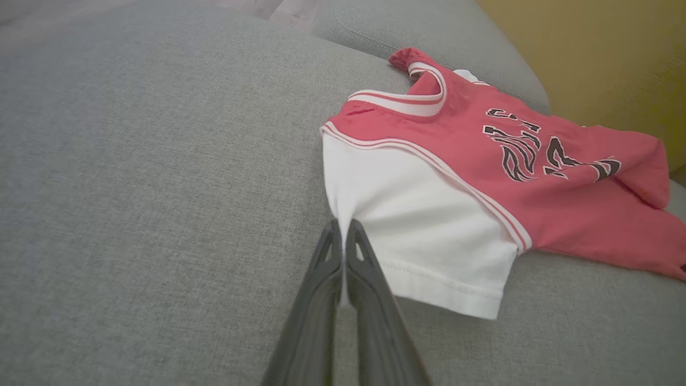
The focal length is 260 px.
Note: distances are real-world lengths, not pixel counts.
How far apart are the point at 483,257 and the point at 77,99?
280mm

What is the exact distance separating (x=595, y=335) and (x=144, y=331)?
0.881ft

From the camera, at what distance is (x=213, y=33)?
26.2 cm

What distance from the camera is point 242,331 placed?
121 mm

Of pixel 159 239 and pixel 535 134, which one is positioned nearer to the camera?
pixel 159 239

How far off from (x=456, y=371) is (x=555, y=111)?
2.399 ft

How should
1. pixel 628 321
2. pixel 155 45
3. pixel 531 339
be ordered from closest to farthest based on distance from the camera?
pixel 531 339, pixel 628 321, pixel 155 45

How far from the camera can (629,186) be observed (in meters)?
0.250

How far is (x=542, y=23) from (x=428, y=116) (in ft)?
2.690

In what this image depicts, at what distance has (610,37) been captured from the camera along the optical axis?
519 mm

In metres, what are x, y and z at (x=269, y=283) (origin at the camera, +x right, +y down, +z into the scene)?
(-0.038, 0.040, 0.135)

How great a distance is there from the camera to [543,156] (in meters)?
0.243

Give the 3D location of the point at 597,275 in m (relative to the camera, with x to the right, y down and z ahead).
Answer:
(0.202, 0.056, 0.198)

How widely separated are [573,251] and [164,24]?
42.4cm

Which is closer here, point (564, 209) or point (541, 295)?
point (541, 295)

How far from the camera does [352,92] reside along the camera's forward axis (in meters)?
0.252

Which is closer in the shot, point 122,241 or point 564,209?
point 122,241

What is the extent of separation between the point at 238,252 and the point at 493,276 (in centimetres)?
14.1

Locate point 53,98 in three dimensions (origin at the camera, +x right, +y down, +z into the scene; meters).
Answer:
(-0.195, -0.072, 0.165)

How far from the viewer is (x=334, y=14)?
1.674 feet

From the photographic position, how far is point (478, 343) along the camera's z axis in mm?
147

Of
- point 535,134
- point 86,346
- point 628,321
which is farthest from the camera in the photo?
point 535,134

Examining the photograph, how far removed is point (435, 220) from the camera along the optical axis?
0.492 feet
